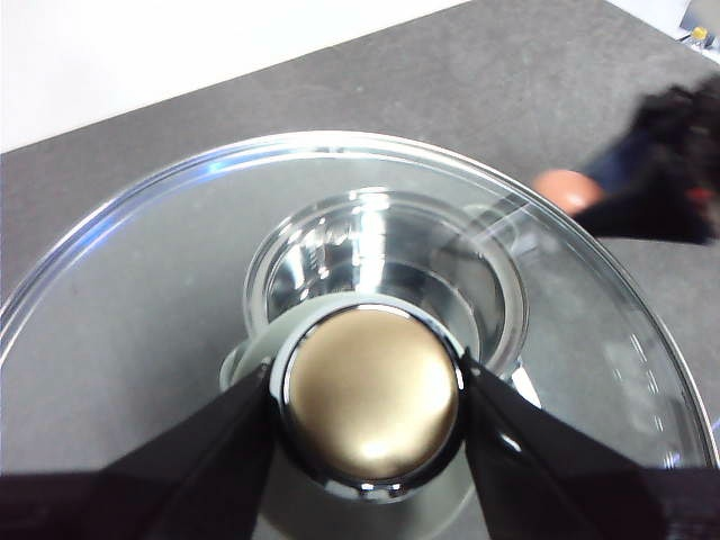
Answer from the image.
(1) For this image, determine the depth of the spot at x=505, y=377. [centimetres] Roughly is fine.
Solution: 19cm
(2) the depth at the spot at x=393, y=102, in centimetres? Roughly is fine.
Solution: 80cm
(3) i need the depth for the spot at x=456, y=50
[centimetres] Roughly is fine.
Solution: 89cm
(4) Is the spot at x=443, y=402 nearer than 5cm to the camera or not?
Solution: No
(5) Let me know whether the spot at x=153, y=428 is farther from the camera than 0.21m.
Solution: Yes
